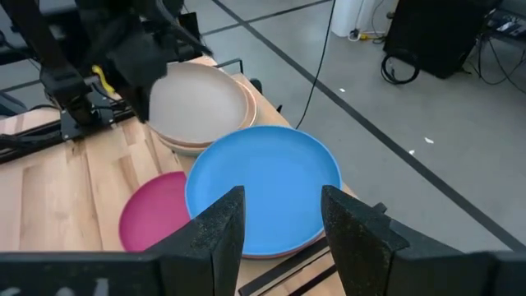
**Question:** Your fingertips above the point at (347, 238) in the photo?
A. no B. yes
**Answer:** B

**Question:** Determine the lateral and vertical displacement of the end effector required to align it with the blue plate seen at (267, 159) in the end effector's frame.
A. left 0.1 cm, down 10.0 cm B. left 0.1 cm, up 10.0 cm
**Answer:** A

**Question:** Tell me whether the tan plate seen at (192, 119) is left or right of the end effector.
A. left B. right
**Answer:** A

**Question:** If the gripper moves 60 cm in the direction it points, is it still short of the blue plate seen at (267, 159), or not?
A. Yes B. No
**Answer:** B

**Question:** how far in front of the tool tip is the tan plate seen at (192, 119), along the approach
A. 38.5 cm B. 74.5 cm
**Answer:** A

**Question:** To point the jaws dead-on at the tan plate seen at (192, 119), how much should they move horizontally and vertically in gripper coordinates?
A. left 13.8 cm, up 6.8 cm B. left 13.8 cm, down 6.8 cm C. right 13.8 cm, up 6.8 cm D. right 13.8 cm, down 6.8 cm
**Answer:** B

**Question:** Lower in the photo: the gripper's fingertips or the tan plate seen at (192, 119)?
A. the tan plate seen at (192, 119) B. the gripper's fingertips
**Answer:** B

